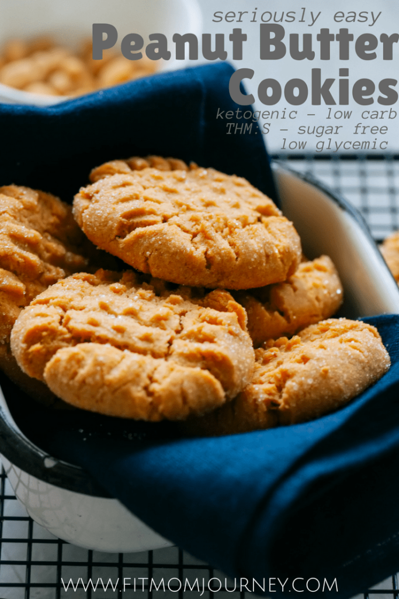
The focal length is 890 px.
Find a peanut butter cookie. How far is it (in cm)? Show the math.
Pixel: (135, 346)
Opposite edges: (13, 331), (253, 360)
Apparent size = √((253 − 13)² + (360 − 331)²) = 242 px
Real size ≈ 6.1 cm
Depth = focal length × real size / apparent size = 890 × 6.1 / 242 = 22.4 cm
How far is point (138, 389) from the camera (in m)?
0.214
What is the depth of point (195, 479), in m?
0.210
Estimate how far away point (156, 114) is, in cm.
28.6
